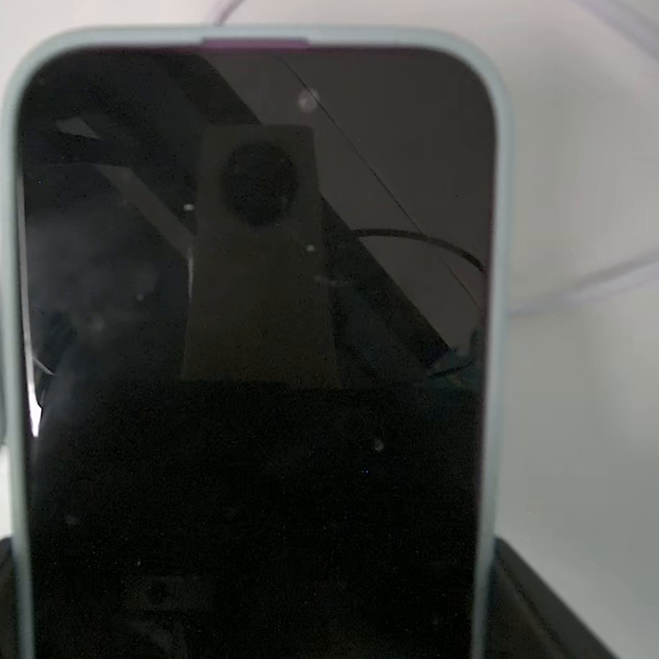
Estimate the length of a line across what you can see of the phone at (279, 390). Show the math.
Real span ≈ 7.1 cm
Opposite edges: (7, 388), (496, 392)
Apparent span = √((496 - 7)² + (392 - 388)²) = 489 px
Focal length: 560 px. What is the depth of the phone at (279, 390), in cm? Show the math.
Depth = focal length × real span / apparent span = 560 × 7.1 / 489 = 8.1 cm
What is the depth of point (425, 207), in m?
0.079
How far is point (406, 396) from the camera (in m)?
0.081
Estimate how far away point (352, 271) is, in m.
0.080
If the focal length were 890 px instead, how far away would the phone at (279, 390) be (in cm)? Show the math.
Depth = focal length × real span / apparent span = 890 × 7.1 / 489 = 12.9 cm
